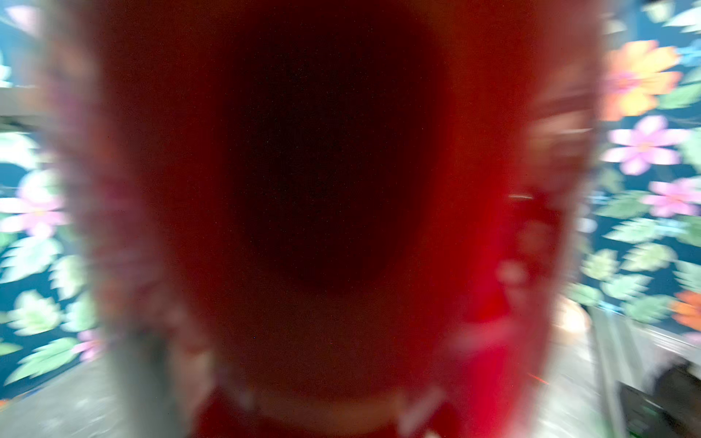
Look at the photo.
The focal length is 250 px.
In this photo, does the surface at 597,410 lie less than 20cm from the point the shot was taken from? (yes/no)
No
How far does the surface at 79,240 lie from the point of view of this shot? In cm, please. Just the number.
42.0
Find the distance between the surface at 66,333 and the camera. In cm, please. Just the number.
43.2
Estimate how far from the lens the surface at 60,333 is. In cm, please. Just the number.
42.6
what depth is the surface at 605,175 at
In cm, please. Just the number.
46.4
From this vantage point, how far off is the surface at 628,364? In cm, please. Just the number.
43.5
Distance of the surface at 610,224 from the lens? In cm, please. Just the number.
49.0
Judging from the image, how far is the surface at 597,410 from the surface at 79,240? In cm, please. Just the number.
86.5
